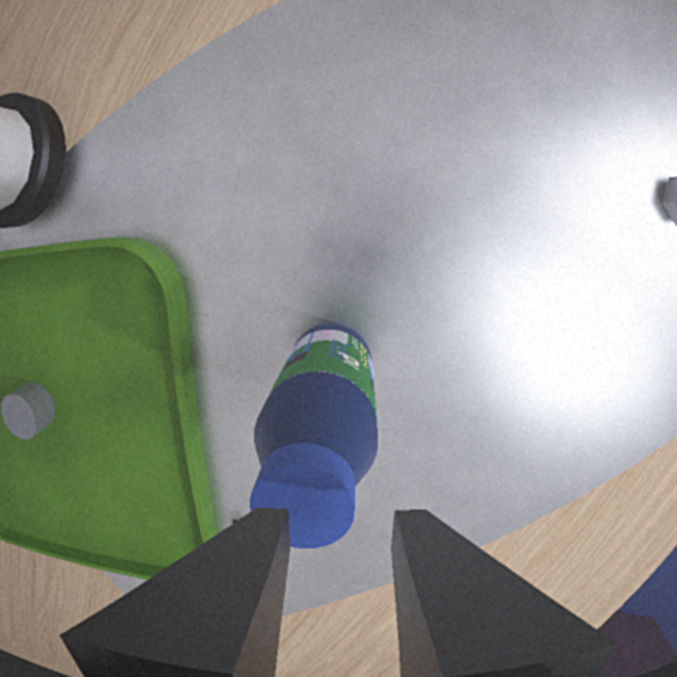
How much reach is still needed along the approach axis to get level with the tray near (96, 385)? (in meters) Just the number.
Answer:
0.155
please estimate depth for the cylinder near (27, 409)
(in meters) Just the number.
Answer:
0.240
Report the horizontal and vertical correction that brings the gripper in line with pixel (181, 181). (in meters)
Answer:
left by 0.090; up by 0.098
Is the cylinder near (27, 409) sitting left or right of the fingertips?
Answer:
left
